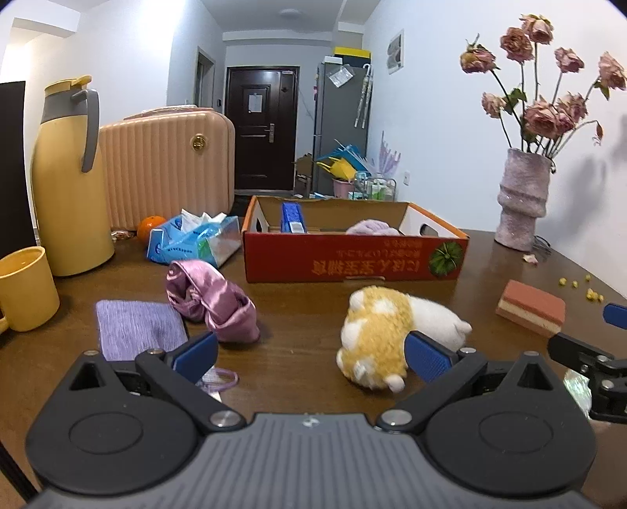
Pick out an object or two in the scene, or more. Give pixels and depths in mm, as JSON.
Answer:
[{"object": "yellow jug", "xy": [71, 176], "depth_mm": 307}, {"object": "brown table", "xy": [298, 313], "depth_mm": 327}, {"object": "flat lavender cloth", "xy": [137, 327], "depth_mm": 218}, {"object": "red cardboard box", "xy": [353, 260], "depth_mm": 387}, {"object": "crumpled satin purple cloth", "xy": [212, 302], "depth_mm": 250}, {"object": "blue packet", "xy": [293, 217], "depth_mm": 388}]

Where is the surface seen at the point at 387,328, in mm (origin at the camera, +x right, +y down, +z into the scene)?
(60, 53, 224)

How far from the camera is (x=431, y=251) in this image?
0.397m

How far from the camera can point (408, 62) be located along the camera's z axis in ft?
5.493

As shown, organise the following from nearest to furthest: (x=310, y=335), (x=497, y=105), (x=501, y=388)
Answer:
(x=501, y=388) → (x=310, y=335) → (x=497, y=105)

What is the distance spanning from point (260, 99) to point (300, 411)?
4900 millimetres

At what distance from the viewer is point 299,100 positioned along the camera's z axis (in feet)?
13.860

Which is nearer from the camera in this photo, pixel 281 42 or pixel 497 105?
pixel 497 105

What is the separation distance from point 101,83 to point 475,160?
3258mm

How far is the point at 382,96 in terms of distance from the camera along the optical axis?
234.2cm

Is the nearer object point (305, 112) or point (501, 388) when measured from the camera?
point (501, 388)

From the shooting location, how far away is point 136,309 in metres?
0.244

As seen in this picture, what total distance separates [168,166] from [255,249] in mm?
279

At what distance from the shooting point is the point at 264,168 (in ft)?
15.323

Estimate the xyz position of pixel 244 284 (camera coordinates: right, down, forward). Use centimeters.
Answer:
(-9.0, 3.0, 38.1)

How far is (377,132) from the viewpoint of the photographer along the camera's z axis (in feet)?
8.408

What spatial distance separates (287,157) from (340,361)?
4767mm

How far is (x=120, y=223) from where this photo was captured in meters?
0.508
